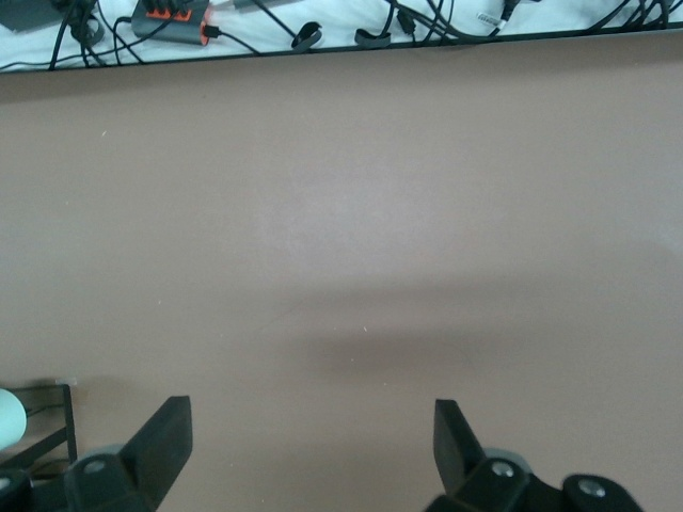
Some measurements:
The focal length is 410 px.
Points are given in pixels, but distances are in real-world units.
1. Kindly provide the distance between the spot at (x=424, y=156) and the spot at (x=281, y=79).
21.8 cm
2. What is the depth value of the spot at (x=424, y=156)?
54.6 cm
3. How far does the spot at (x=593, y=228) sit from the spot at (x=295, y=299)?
40.6 cm
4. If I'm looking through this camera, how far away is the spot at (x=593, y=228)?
53.7 cm
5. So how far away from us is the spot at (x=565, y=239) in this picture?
54.0 cm
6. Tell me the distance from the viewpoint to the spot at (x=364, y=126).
54.9 cm
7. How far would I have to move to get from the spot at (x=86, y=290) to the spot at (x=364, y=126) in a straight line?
44.9 cm
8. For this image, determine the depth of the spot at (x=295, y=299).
56.2 cm
